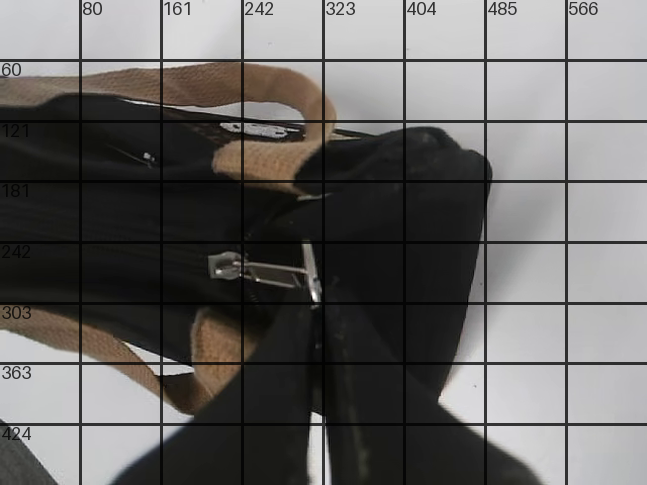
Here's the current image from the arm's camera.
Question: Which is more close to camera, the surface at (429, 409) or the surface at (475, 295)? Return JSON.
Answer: {"estimate": "surface at (429, 409)"}

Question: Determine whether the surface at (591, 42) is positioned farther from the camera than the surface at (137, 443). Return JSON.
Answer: {"estimate": false}

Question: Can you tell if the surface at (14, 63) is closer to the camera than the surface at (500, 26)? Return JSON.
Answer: {"estimate": false}

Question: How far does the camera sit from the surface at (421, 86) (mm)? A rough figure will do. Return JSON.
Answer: {"estimate_mm": 316}

